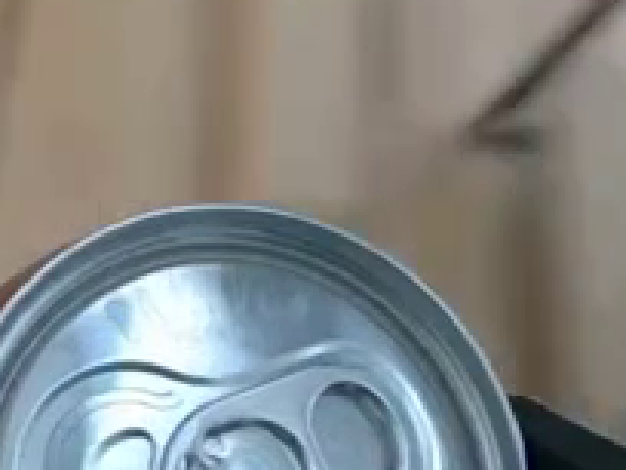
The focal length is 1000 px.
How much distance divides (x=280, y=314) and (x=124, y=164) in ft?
0.82

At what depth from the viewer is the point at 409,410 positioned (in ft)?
0.33

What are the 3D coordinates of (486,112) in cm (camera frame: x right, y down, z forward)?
(6.7, -4.9, 42.4)

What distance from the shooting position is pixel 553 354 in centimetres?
33.6

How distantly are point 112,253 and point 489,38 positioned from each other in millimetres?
367

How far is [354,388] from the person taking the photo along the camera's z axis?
10.1 centimetres

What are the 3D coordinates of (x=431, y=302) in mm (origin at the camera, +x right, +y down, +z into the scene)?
(12, 7, 106)

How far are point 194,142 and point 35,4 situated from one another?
3.11 inches

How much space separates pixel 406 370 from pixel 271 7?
31.9 centimetres

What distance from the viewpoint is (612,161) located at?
373 millimetres

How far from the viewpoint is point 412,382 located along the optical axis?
103 millimetres

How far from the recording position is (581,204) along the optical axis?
0.36 meters

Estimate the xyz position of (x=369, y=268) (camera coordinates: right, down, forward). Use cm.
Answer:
(0.5, 0.4, 10.7)

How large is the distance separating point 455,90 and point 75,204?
0.17 meters

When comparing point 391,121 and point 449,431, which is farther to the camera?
point 391,121

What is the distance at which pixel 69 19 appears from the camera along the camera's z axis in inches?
14.22

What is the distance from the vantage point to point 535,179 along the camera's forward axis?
1.200 ft

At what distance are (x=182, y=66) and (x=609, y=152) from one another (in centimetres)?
15.4

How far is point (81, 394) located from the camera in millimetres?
93
